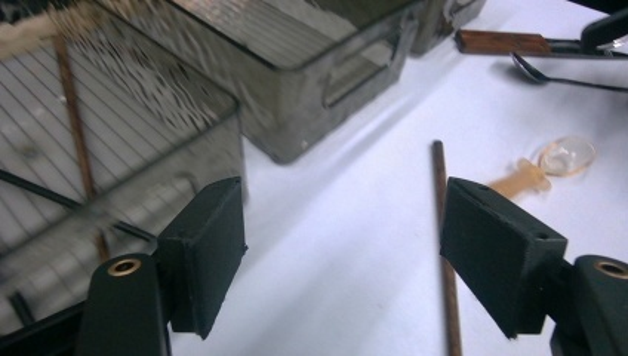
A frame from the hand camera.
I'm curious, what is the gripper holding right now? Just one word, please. Nothing
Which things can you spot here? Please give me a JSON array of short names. ["gripper fingers", "thin brown stick", "smoky translucent bins", "wire rack", "amber item with clear round end", "brown wooden handle", "dark utensil", "white surface"]
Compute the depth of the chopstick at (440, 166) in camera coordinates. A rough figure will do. Depth: 228 millimeters.
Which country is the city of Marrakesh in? Morocco
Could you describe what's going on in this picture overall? Two black gripper fingers reach over a white surface, with a thin brown stick lying near the right one. Smoky see-through bins and a wire rack fill the left and top, while a small amber item with a clear round end and some dark utensils lie to the right. Parts of the picture look a little blurry.
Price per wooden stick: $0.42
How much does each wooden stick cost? $0.42 each
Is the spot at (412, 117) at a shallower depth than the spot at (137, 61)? No.
